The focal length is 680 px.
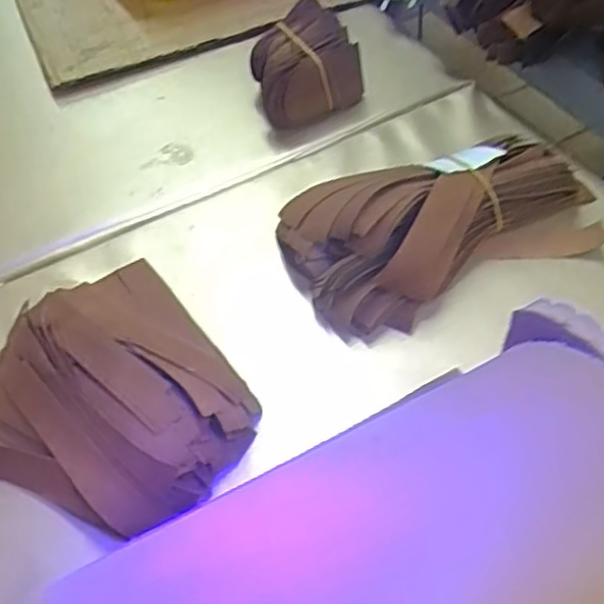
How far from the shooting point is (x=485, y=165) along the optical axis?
15.13 inches

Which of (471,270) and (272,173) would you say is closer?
(471,270)

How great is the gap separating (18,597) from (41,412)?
7.9 centimetres

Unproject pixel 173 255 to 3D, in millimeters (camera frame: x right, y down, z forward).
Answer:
(-75, -27, 399)

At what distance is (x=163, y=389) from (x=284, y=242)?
112mm

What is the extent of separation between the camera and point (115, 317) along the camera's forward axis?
352 millimetres

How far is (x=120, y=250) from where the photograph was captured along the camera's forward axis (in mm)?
391

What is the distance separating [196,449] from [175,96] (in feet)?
0.894

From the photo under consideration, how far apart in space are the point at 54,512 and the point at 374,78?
1.110ft

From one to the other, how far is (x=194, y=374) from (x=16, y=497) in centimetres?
9.8

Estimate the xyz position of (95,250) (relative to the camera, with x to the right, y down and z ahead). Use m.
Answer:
(-0.120, -0.030, 0.396)

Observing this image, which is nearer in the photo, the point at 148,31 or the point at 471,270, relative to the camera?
the point at 471,270

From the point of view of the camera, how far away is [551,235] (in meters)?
0.403

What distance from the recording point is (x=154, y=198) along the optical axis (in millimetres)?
427

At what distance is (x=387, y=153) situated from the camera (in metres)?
0.461

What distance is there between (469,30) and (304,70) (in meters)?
0.132

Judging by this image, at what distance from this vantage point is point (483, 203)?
0.369m

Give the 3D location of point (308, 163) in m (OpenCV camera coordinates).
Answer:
(0.004, -0.091, 0.447)

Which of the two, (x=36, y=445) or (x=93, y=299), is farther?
(x=93, y=299)

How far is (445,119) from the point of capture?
0.470m

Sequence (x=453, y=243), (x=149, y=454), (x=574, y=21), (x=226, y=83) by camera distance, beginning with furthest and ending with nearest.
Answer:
(x=226, y=83)
(x=574, y=21)
(x=453, y=243)
(x=149, y=454)

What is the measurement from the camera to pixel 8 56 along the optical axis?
1.677ft

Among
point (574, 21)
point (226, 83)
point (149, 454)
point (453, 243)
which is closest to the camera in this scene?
point (149, 454)
